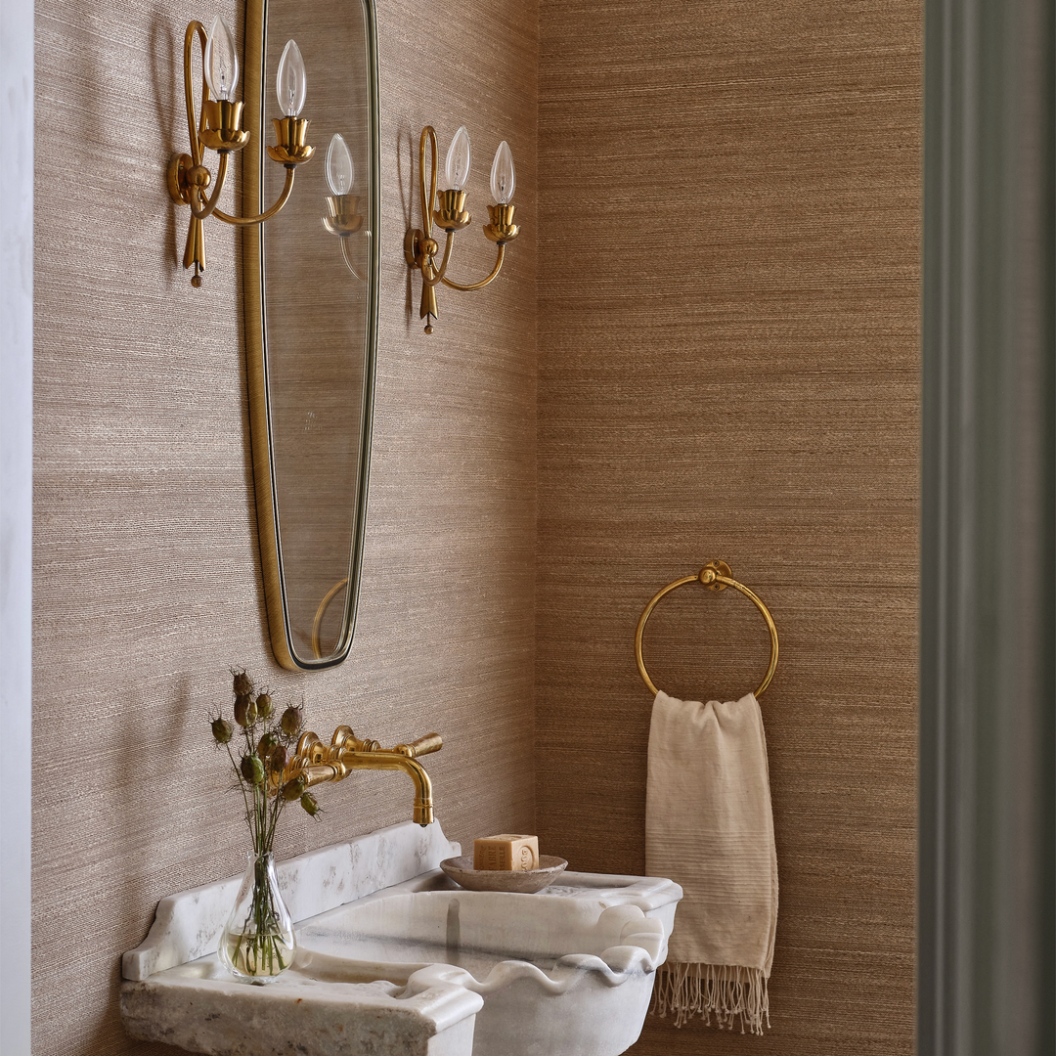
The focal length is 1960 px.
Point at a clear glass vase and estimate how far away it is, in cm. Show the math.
Position in the image: (258, 926)
Edges: (255, 982), (261, 855)
Span in the image = sqrt((261 - 255)^2 + (982 - 855)^2) = 127 px
True span ≈ 12.7 cm
Depth = focal length * true span / span in the image = 1960 * 12.7 / 127 = 196.0 cm
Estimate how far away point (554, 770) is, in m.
2.826
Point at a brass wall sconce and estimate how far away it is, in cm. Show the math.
Position in the image: (232, 133)
Edges: (198, 286), (229, 29)
Span in the image = sqrt((229 - 198)^2 + (286 - 29)^2) = 259 px
True span ≈ 25.9 cm
Depth = focal length * true span / span in the image = 1960 * 25.9 / 259 = 196.0 cm
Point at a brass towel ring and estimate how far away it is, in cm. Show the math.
Position in the image: (713, 583)
Edges: (638, 621), (769, 611)
Span in the image = sqrt((769 - 638)^2 + (621 - 611)^2) = 131 px
True span ≈ 18.3 cm
Depth = focal length * true span / span in the image = 1960 * 18.3 / 131 = 273.8 cm
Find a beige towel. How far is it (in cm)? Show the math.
Position in the image: (715, 857)
Edges: (705, 704), (725, 1025)
Span in the image = sqrt((725 - 705)^2 + (1025 - 704)^2) = 322 px
True span ≈ 43.5 cm
Depth = focal length * true span / span in the image = 1960 * 43.5 / 322 = 264.8 cm
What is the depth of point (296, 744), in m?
2.115
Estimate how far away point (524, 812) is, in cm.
278.8
